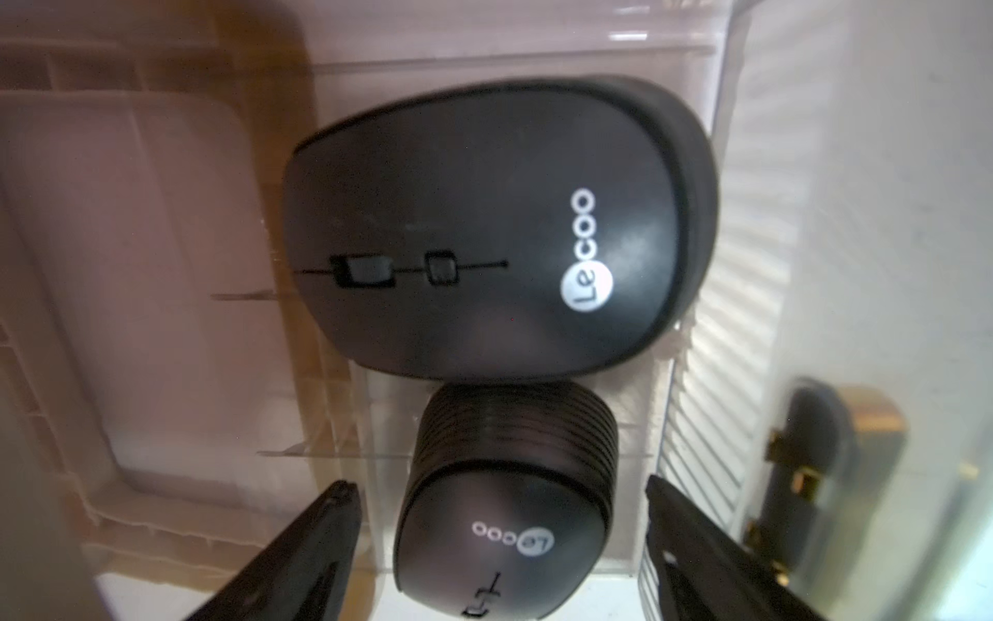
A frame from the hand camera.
Question: What's the sideways correction so the jaws line up with the small black oval wireless mouse seen at (446, 272) in centimeters?
Answer: left 1 centimetre

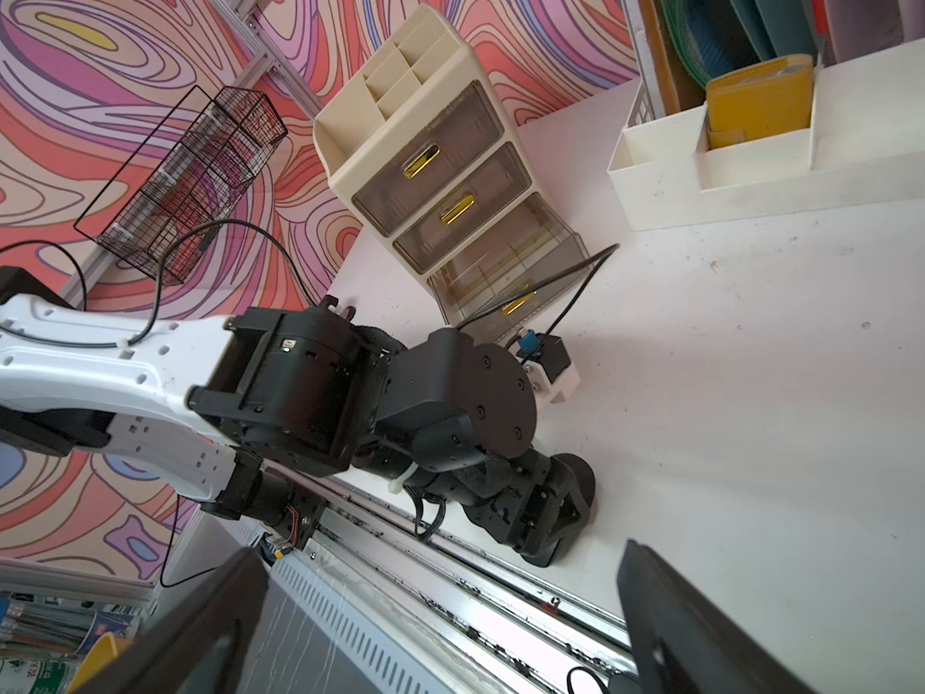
Question: What's the sideways correction so the jaws line up with the gold handle seen at (425, 157) in centimeters?
Answer: left 3 centimetres

